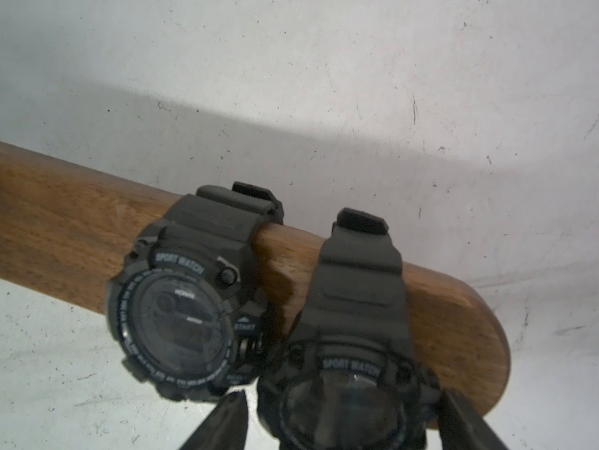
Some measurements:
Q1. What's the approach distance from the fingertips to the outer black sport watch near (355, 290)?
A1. 1.3 cm

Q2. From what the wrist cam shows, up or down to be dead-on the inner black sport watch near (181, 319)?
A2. up

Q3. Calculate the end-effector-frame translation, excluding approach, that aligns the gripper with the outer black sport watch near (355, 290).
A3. right by 0.4 cm, up by 3.2 cm

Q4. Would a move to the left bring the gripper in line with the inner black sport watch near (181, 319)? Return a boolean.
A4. true

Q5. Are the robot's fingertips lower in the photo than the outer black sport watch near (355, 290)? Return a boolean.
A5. true

